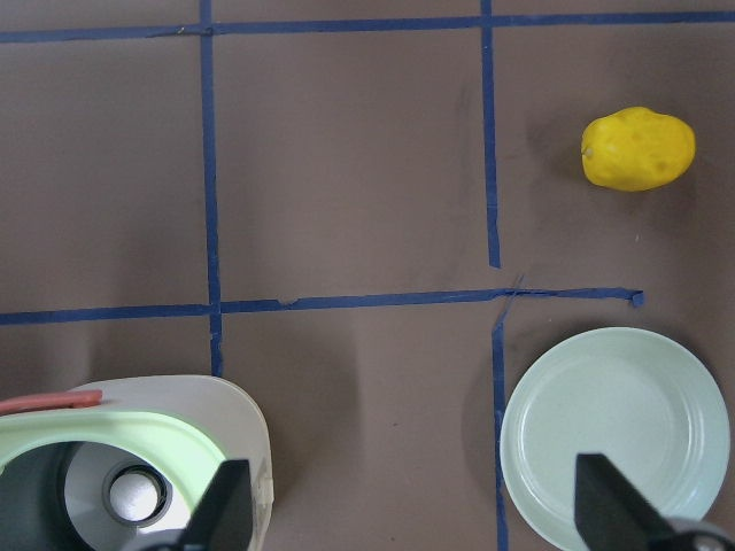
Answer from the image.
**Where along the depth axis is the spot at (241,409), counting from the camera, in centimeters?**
Approximately 40.0 centimeters.

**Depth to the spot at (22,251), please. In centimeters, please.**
Approximately 45.0 centimeters.

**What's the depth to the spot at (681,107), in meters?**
Approximately 0.468 meters.

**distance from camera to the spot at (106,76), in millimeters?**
Approximately 450 millimeters.

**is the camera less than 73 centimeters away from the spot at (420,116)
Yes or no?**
Yes.

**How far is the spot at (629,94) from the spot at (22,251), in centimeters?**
Approximately 54.3 centimeters.

